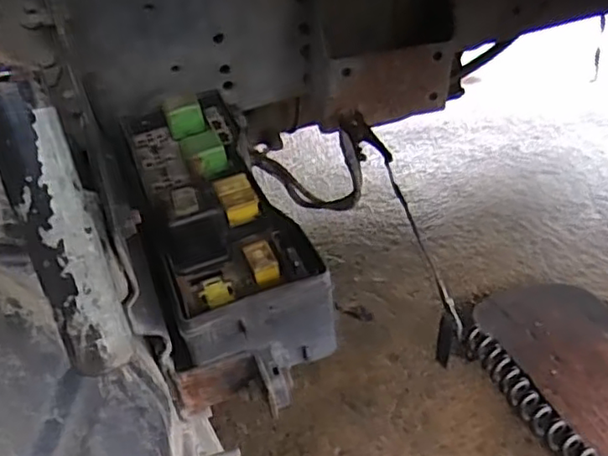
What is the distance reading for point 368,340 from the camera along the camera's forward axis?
1.113m

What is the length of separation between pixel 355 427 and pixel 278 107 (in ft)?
1.658

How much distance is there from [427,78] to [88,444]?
1.731 ft

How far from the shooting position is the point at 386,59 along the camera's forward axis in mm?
650

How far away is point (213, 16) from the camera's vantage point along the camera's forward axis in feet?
1.979

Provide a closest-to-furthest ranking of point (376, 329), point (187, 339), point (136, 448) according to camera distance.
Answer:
1. point (136, 448)
2. point (187, 339)
3. point (376, 329)

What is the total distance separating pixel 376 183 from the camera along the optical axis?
1.560m

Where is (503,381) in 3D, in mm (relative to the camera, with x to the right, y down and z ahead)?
(166, 128, 536)

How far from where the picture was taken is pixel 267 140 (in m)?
1.054

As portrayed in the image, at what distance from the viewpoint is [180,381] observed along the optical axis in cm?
35.3

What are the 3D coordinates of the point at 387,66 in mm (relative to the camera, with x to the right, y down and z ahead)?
(85, -164, 653)

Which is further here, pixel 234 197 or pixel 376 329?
pixel 376 329

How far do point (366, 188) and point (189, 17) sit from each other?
1.008 m

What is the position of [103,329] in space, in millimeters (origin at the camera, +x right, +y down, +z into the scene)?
(-64, 32, 205)

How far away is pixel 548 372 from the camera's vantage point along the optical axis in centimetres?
100.2

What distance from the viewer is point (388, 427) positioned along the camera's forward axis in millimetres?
955

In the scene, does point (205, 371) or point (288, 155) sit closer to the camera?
point (205, 371)

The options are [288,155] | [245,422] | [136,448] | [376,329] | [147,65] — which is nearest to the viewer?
[136,448]

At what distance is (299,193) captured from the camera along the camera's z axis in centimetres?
78.8

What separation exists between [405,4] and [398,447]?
1.998 ft

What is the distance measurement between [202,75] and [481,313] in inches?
28.80

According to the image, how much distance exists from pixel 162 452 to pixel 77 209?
0.173 metres

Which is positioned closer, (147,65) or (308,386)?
(147,65)
